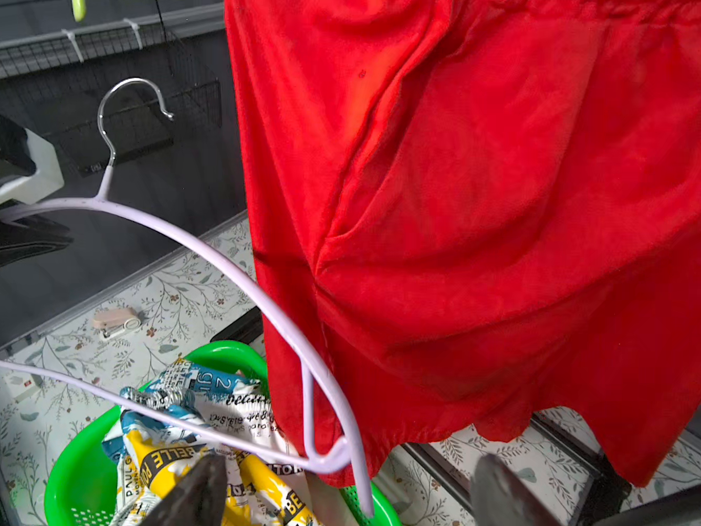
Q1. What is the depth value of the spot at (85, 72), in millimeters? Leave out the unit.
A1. 551

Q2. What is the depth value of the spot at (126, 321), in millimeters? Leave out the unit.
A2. 615

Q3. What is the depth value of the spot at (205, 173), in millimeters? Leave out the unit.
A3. 801

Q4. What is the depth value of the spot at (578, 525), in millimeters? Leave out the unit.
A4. 427

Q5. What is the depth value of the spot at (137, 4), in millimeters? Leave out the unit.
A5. 571

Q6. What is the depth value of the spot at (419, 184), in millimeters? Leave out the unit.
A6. 202

